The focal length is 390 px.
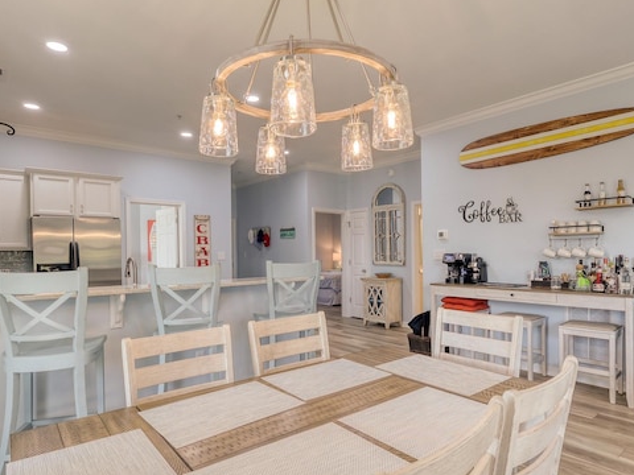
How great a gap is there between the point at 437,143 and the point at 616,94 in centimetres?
177

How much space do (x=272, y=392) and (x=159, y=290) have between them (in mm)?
1415

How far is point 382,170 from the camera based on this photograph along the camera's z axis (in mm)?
6764

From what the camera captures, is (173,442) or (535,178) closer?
(173,442)

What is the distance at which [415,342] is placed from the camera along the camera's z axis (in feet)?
14.2

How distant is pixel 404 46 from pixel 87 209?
3963 millimetres

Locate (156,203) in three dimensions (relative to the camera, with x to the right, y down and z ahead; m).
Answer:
(-2.31, -0.48, 5.58)

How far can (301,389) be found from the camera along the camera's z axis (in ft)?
4.66

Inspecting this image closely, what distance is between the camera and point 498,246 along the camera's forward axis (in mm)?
4267

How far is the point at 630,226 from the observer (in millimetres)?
3431

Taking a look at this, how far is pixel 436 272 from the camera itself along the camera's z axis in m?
4.82

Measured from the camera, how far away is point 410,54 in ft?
10.3

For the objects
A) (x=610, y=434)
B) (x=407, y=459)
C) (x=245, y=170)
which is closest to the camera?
(x=407, y=459)

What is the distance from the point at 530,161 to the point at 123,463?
431cm

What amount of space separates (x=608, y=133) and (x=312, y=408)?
3751 millimetres

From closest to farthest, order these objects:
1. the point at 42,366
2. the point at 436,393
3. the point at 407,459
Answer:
1. the point at 407,459
2. the point at 436,393
3. the point at 42,366

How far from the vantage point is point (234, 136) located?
1663mm

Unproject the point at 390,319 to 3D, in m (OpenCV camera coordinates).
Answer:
(1.17, 1.33, 6.20)

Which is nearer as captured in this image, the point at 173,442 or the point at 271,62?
the point at 173,442

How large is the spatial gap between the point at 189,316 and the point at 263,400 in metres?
1.86

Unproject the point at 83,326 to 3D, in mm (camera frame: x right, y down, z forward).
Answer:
(-1233, 473, 2020)

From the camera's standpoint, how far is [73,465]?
91 cm

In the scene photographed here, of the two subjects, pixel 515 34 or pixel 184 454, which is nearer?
pixel 184 454
